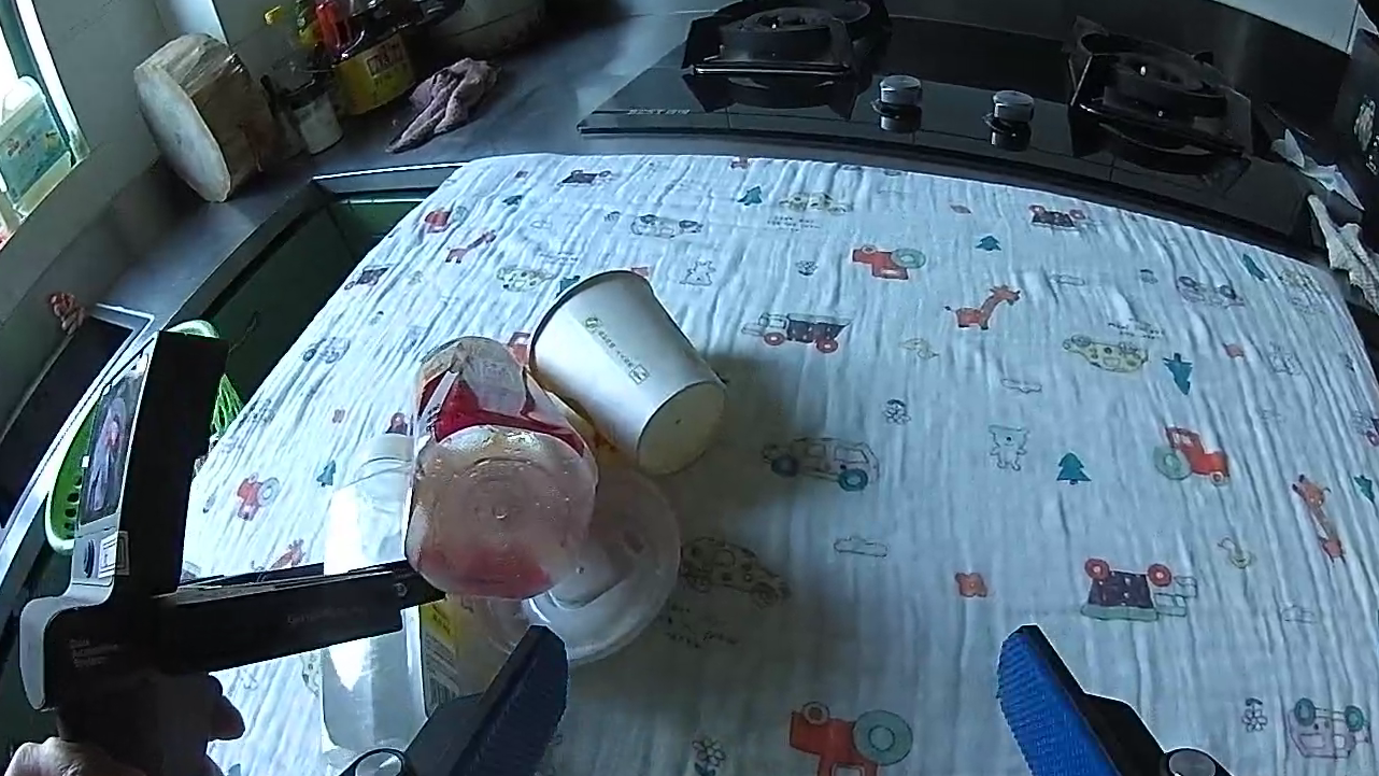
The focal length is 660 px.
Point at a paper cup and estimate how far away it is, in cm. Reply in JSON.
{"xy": [627, 374], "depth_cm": 27.4}
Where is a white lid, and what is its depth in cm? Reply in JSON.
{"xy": [619, 578], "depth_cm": 24.8}
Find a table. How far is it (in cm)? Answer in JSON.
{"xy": [994, 397], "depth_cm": 32.1}
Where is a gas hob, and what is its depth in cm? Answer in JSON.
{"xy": [950, 62], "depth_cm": 65.3}
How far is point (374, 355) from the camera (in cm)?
39.3
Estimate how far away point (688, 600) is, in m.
0.269
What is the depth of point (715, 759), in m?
0.229
